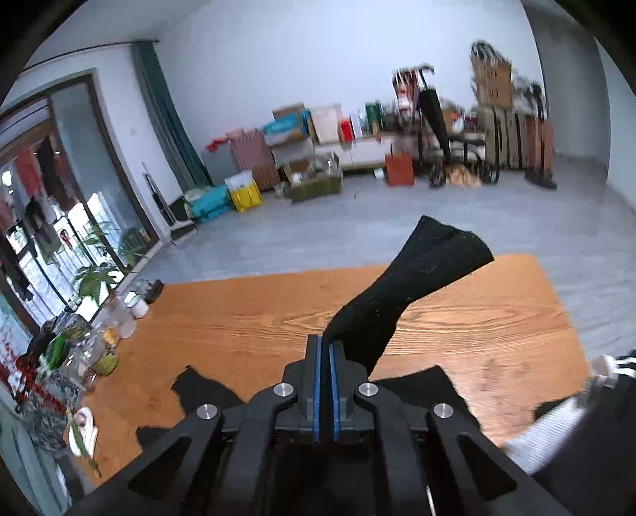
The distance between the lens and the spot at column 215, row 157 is 2.38 meters.
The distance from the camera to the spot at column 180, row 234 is 2.33 meters.
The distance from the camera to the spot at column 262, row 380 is 0.42 meters.
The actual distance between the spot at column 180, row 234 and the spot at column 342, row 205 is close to 1.76 meters.
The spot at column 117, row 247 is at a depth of 1.91 meters.
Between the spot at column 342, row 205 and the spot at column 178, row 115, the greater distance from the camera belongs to the spot at column 178, row 115.
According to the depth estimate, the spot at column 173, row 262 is 1.95 meters from the camera.
